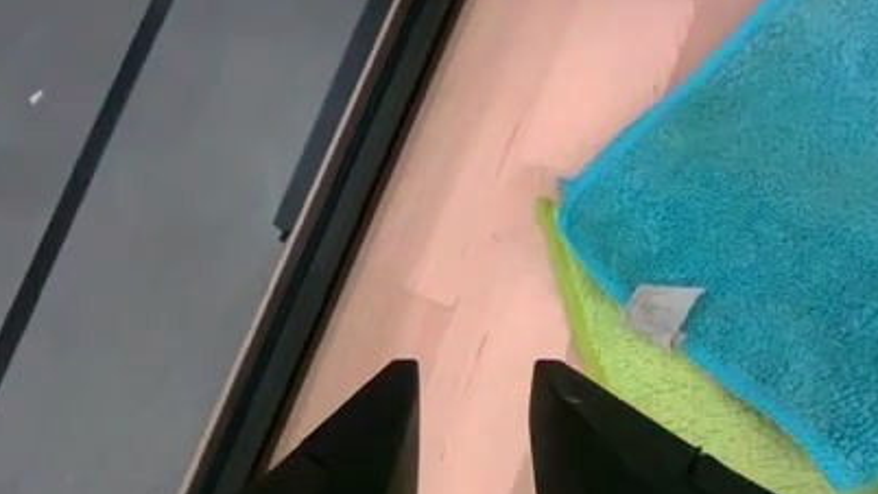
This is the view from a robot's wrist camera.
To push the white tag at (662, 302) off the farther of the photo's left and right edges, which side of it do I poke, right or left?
right
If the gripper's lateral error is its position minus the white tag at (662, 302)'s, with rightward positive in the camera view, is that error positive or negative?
negative
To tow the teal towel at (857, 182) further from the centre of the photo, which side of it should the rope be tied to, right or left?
right
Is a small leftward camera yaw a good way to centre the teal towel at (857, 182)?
no
